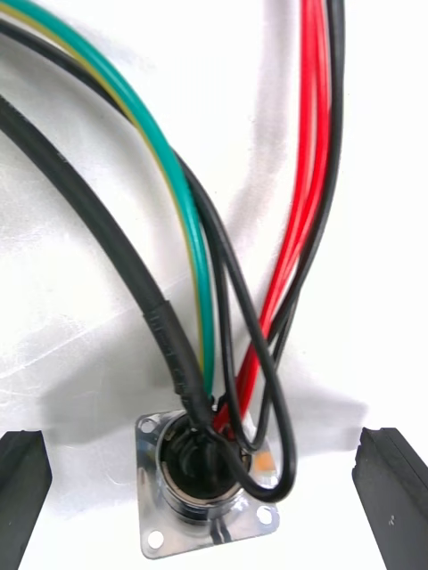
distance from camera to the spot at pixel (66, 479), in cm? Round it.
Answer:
The spot at pixel (66, 479) sits about 11 cm away.
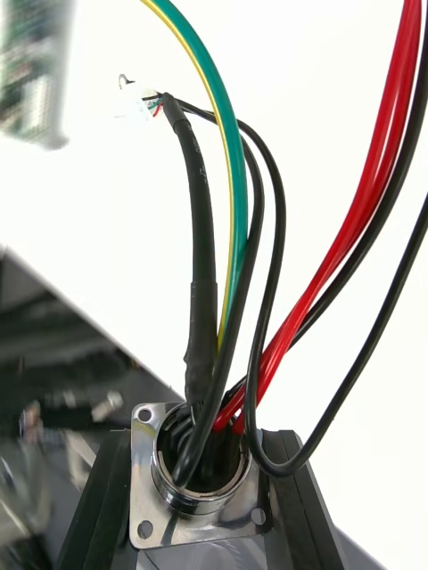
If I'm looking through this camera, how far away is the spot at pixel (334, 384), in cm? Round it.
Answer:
The depth is 34 cm.
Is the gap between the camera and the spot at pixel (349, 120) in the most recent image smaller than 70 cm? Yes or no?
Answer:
yes
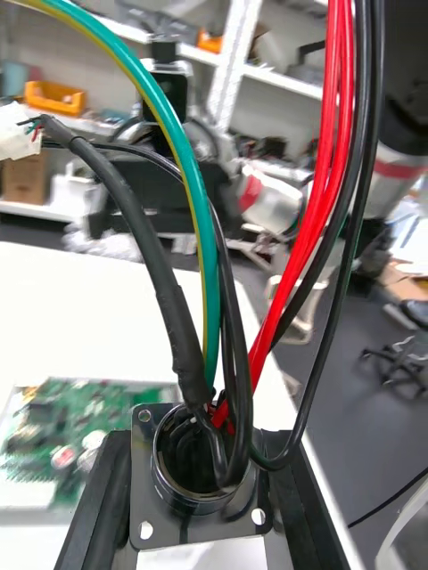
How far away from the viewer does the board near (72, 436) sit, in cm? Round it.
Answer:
36 cm, roughly.
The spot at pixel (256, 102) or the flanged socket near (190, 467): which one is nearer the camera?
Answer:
The flanged socket near (190, 467) is nearer the lens.
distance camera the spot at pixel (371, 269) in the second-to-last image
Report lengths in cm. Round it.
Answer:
That's 32 cm.
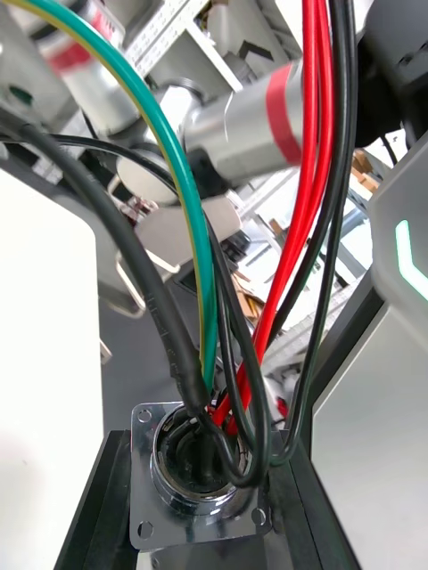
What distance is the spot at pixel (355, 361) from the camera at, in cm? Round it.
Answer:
Around 17 cm.
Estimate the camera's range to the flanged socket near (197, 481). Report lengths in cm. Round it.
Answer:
Close to 9 cm.
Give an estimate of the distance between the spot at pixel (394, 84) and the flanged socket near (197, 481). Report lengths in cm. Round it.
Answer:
Somewhere around 26 cm.
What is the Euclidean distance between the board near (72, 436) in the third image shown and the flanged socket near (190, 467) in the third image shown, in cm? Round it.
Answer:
About 32 cm apart.
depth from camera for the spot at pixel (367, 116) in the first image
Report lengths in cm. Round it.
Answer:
The depth is 7 cm.
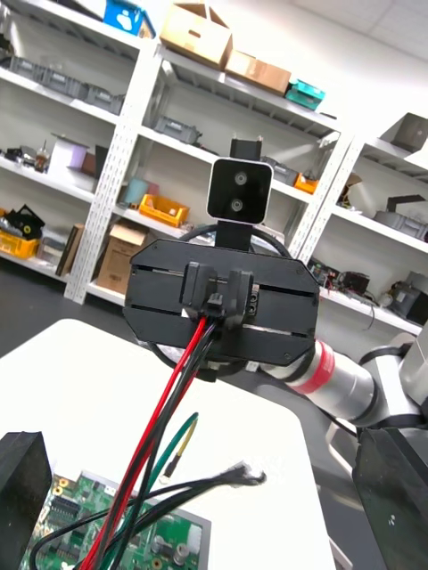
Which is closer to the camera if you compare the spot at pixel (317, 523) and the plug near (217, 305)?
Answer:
The closer one is the plug near (217, 305).
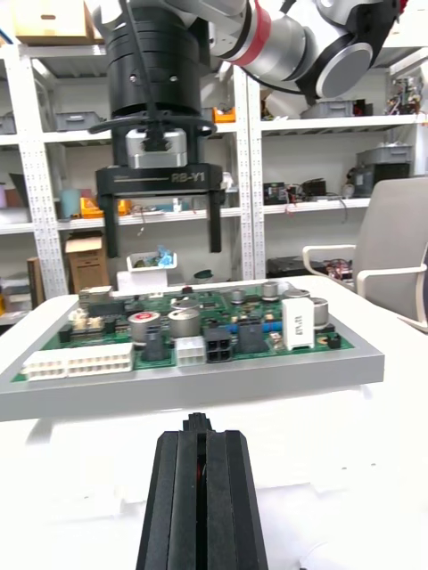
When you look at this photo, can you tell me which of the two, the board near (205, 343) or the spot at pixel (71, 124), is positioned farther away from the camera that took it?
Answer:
The spot at pixel (71, 124) is further away.
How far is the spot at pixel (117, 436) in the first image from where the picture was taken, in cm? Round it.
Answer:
I'd estimate 10 cm.
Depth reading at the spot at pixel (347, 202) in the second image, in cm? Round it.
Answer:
It's roughly 33 cm from the lens.
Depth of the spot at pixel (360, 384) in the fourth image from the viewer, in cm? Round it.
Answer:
About 16 cm.
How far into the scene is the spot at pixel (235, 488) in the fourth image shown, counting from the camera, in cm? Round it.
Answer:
The depth is 9 cm.
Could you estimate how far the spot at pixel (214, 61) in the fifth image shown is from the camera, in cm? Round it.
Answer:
Somewhere near 208 cm.
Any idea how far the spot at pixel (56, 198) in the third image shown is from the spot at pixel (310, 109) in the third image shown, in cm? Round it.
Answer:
That's roughly 195 cm.
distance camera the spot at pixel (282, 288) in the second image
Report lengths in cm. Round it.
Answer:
38 cm.
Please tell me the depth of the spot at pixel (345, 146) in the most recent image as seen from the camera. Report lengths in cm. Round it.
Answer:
Depth: 269 cm.
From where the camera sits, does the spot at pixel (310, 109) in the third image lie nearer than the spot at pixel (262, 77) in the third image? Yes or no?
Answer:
no
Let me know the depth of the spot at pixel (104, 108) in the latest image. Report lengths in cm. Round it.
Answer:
I'd estimate 253 cm.
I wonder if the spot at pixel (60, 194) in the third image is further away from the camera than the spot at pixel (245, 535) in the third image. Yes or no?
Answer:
yes
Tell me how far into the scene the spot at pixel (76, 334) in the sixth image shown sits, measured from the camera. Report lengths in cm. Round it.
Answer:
Roughly 23 cm.
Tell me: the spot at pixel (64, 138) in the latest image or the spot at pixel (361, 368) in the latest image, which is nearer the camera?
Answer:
The nearer one is the spot at pixel (361, 368) in the latest image.
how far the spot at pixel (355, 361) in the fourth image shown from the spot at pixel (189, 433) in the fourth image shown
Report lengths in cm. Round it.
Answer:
Somewhere around 11 cm.
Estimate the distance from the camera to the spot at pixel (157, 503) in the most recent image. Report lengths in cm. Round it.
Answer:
Around 8 cm.
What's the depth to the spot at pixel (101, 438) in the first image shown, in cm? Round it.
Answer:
Depth: 10 cm.
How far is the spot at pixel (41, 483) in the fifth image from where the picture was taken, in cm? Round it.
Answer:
10 cm from the camera.
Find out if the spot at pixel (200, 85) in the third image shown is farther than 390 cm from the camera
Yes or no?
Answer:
no
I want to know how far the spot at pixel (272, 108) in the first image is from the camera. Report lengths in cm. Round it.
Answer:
Roughly 7 cm.
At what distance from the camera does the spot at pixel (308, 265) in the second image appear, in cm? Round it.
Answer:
Approximately 36 cm.
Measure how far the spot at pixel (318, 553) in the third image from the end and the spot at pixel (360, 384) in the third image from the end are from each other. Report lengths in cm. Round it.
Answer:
11 cm or so.
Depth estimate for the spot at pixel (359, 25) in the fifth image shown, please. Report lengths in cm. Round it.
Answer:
Somewhere near 239 cm.
